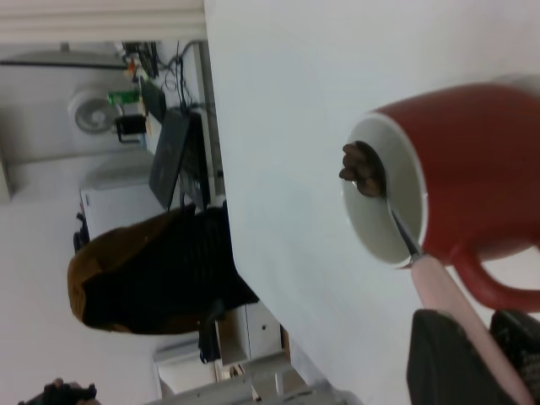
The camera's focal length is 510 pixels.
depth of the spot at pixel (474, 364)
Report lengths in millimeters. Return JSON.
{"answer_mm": 97}
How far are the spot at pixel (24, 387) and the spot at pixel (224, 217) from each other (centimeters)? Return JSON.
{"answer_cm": 198.0}
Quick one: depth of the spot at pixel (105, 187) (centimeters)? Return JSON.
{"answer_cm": 291.4}
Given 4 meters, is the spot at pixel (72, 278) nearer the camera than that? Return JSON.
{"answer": true}
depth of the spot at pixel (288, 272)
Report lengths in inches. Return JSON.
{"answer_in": 26.0}
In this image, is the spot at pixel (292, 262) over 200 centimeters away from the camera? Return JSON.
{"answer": false}
